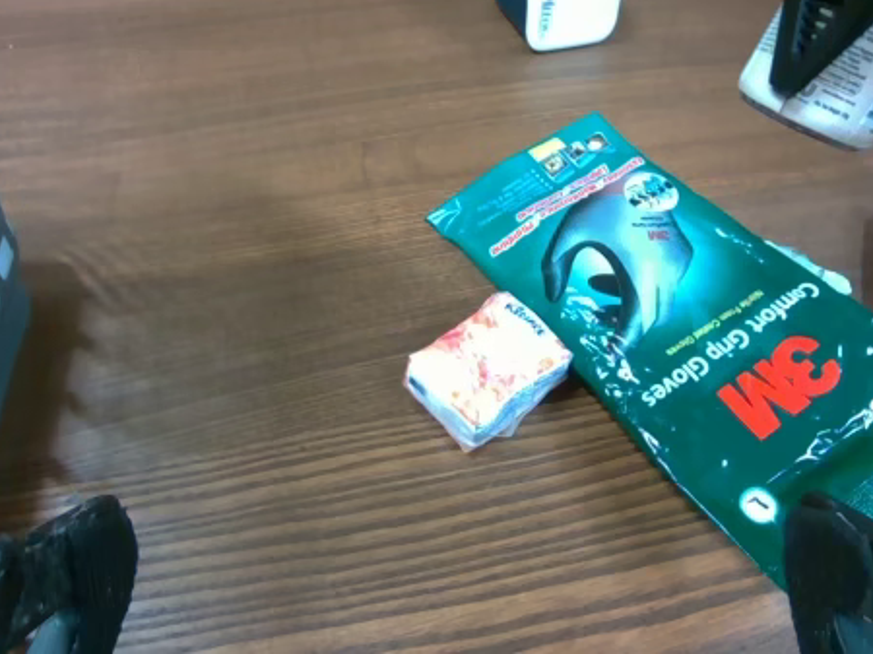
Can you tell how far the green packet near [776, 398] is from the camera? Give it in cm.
29.6 cm
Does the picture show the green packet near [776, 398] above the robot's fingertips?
Yes
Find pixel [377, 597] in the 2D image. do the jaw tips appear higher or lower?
Higher
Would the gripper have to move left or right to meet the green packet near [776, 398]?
Right
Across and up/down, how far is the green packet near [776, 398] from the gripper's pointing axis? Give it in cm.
Right: 14.9 cm; down: 9.8 cm
